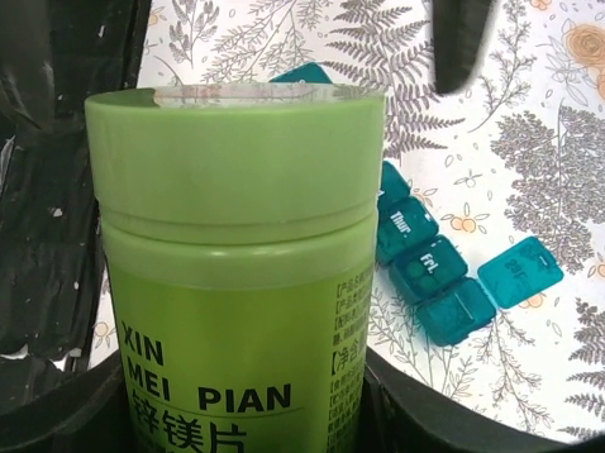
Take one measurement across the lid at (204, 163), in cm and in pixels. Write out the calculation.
Real span ≈ 4.5 cm
Edges: (93, 167), (381, 159)
Apparent span = √((381 - 93)² + (167 - 159)²) = 288 px
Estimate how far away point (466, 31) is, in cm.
9.0
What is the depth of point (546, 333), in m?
0.301
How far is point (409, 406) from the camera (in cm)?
8.7
